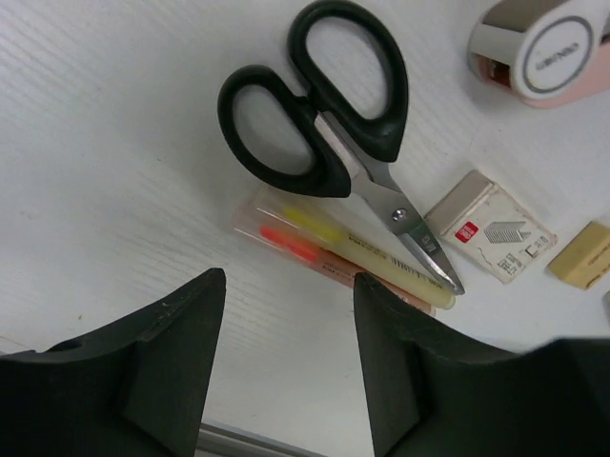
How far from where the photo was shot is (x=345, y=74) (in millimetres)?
125

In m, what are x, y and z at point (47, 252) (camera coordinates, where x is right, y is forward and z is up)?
(-0.103, 0.149, -0.008)

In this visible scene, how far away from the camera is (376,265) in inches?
6.60

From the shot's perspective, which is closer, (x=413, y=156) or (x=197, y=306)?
(x=197, y=306)

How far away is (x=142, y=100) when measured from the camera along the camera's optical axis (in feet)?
0.399

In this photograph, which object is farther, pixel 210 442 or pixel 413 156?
pixel 210 442

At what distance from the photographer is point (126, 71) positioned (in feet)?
0.381

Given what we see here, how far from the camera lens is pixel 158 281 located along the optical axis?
0.543ft

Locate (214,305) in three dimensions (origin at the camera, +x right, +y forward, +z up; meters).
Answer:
(-0.031, 0.133, -0.025)

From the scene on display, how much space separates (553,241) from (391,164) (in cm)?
8.6

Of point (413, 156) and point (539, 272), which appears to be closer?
point (413, 156)

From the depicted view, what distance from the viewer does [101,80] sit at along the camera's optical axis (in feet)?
0.382

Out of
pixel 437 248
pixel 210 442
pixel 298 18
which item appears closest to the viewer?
pixel 298 18

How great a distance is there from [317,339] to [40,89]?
16.4 cm

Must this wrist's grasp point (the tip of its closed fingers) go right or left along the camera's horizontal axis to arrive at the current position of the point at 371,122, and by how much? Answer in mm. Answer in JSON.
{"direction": "right", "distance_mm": 30}

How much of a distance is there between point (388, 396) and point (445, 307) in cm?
11.5

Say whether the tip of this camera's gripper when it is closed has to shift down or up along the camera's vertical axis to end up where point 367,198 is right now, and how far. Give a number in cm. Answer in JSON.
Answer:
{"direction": "up", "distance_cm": 3.2}

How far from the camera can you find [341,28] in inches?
4.60

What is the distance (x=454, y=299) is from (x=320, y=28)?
14.4 centimetres

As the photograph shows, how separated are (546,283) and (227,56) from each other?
0.202m

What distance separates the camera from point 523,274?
20.0cm

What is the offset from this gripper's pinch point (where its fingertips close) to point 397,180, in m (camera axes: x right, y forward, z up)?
(0.045, 0.004, 0.039)

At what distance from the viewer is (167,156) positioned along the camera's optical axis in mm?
134

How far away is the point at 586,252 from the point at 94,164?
223mm

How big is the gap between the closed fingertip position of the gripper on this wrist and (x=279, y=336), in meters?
0.062

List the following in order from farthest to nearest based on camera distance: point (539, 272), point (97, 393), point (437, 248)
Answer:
point (539, 272)
point (437, 248)
point (97, 393)

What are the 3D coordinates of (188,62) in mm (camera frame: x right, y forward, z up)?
(-36, 117, 54)
